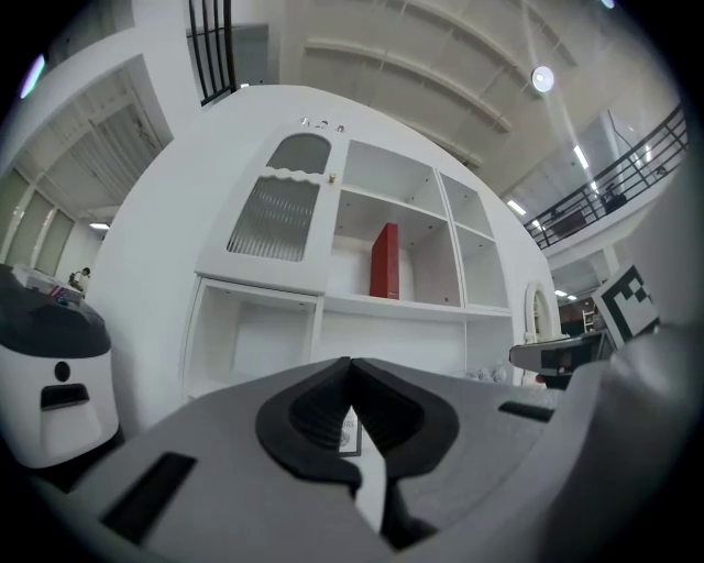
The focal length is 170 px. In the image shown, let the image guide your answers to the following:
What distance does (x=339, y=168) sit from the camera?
454 millimetres

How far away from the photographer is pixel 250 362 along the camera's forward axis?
456 mm

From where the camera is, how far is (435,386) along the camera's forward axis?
0.065 metres

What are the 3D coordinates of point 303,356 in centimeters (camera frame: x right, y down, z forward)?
(-15.6, 25.4, 50.1)

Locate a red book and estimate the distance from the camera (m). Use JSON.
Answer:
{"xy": [384, 261], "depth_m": 0.480}

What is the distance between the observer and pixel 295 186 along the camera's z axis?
40.4cm

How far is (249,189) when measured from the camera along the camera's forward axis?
0.367 metres

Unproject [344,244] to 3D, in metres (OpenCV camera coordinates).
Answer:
(-0.025, -0.143, 0.671)

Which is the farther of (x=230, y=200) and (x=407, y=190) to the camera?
(x=407, y=190)

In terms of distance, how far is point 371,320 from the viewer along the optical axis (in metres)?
0.599

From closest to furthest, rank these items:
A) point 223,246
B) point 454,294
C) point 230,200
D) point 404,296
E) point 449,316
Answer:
point 223,246 < point 230,200 < point 454,294 < point 449,316 < point 404,296

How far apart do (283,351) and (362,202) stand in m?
0.540

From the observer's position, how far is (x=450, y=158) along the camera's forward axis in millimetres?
1275

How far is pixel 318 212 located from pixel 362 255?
1.055 ft

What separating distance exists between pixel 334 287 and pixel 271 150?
52.6 centimetres

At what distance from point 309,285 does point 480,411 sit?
12.54 inches

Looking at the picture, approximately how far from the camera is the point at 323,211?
0.391 metres
